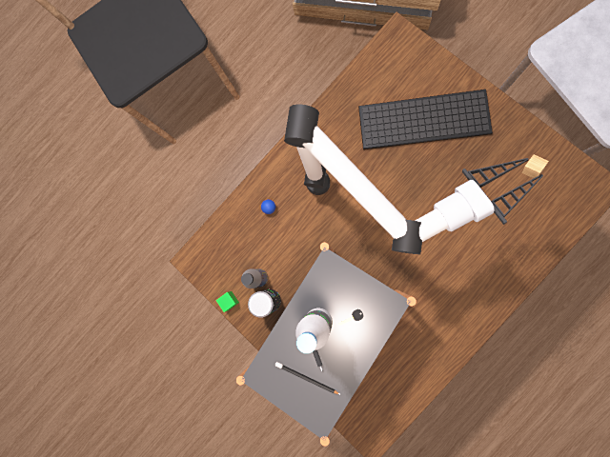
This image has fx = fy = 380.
Query: If you measured straight from the cube located at (x=227, y=301) to the can located at (x=264, y=303) with a ruler, what would you get?
A) 14.9 centimeters
B) 31.5 centimeters
Result: A) 14.9 centimeters
Query: If you measured straight from the block located at (x=535, y=167) to the point at (x=302, y=284) with a ruler, what would you get?
A) 76.4 centimeters
B) 49.7 centimeters
Result: B) 49.7 centimeters
Query: If you measured straight from the bottle located at (x=254, y=278) to the point at (x=493, y=427) with a ruler, what would you get?
A) 129.2 centimeters
B) 255.1 centimeters
Result: A) 129.2 centimeters
